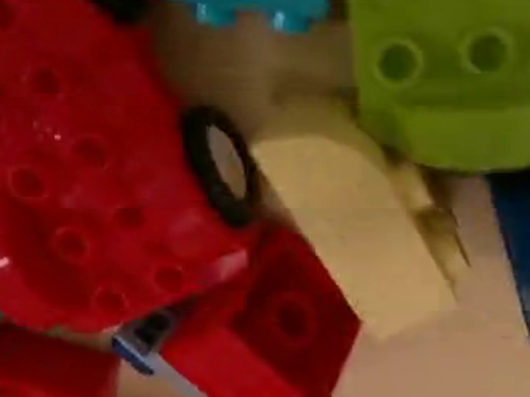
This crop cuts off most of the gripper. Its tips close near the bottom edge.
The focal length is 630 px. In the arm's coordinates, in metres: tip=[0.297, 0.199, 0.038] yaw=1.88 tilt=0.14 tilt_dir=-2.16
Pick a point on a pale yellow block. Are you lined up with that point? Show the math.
Pale yellow block: pixel (353, 221)
Going straight down, the gripper lands at: (314, 283)
Offset right in the image ≈ 0.007 m
Offset up in the image ≈ 0.015 m
Image right, in the arm's axes = (cos(yaw), sin(yaw)) = (cos(1.88), sin(1.88)) = (-0.304, 0.953)
Image up, in the arm's axes = (-sin(yaw), cos(yaw)) = (-0.953, -0.304)
Move = offset right * image right + offset up * image up = 0.007 * (-0.304, 0.953) + 0.015 * (-0.953, -0.304) = (-0.016, 0.002) m
New position = tip + move = (0.297, 0.199) + (-0.016, 0.002) = (0.281, 0.201) m
Distance to move = sqrt((-0.016)^2 + 0.002^2) = 0.016 m
Lined up (within 0.02 m)? 0.016 < 0.02, so yes
